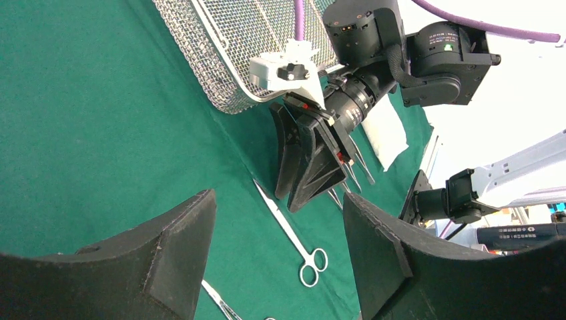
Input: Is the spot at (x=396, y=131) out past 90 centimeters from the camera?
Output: No
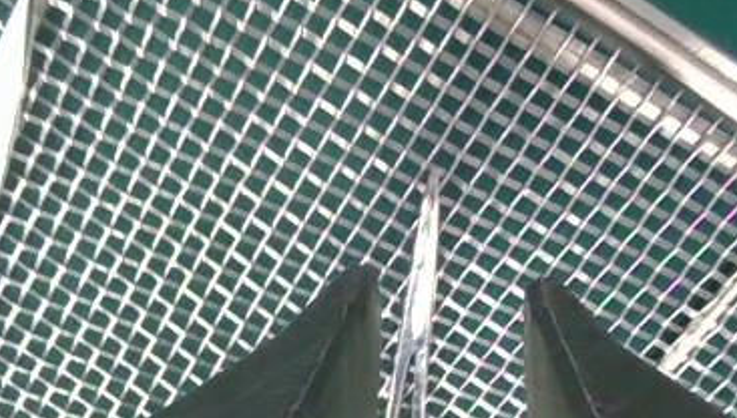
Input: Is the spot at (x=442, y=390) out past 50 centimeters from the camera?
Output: No
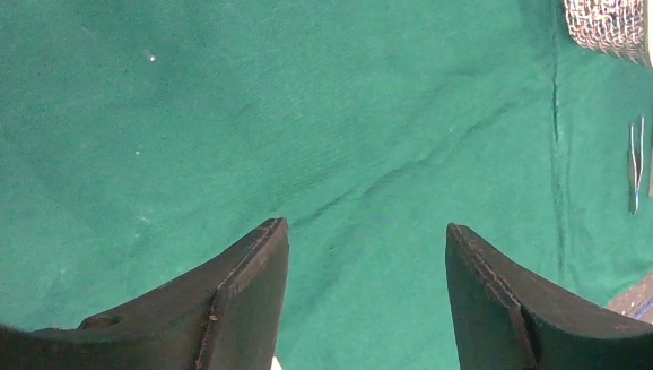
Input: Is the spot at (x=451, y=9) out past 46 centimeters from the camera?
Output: No
